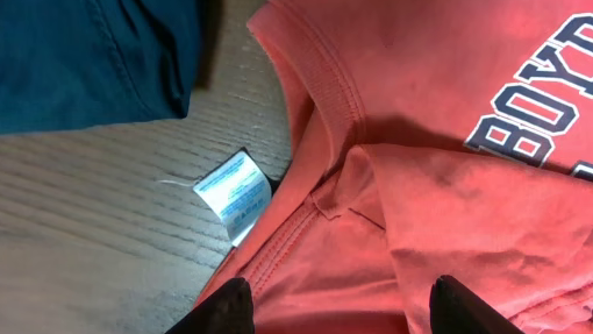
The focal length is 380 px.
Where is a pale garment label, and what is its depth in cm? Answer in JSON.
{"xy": [235, 190], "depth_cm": 19.1}
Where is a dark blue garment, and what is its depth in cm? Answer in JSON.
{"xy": [90, 63], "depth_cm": 13.8}
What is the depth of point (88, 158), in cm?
18.2
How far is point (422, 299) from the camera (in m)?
0.194
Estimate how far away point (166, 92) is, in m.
0.147
